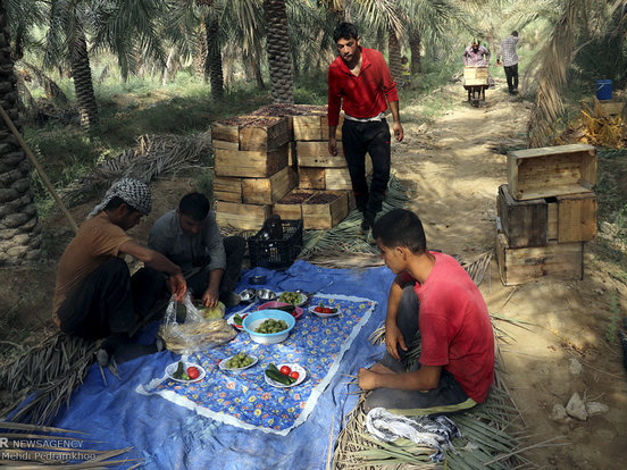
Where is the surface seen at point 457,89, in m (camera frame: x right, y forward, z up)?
(5.40, 19.44, 5.49)

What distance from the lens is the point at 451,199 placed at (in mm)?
7437

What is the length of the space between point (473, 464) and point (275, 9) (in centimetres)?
1058

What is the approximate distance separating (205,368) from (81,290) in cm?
104

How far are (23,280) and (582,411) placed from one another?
528 centimetres

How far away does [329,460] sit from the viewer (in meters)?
2.88

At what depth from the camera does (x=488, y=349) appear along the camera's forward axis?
2.85 m

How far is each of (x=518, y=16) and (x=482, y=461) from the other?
27.6m

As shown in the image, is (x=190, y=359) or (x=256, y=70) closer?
(x=190, y=359)

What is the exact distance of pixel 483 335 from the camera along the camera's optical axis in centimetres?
278

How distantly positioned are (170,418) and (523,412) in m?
2.21

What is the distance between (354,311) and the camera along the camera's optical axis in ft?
14.7

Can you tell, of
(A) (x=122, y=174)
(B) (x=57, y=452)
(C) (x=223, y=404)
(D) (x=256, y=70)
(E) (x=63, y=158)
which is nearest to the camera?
(B) (x=57, y=452)

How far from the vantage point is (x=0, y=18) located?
523 centimetres

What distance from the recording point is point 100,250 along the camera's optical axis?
3.60 meters

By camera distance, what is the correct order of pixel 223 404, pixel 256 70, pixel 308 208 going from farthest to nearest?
pixel 256 70
pixel 308 208
pixel 223 404

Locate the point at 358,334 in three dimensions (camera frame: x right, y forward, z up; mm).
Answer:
(357, 4118, -793)

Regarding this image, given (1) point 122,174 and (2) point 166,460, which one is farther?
(1) point 122,174

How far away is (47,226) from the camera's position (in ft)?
21.9

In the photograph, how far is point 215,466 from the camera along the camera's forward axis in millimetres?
2871

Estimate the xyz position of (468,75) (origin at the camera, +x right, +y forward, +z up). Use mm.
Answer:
(4353, 14526, 4484)

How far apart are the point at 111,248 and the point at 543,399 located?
3074mm

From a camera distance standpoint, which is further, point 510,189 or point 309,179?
point 309,179
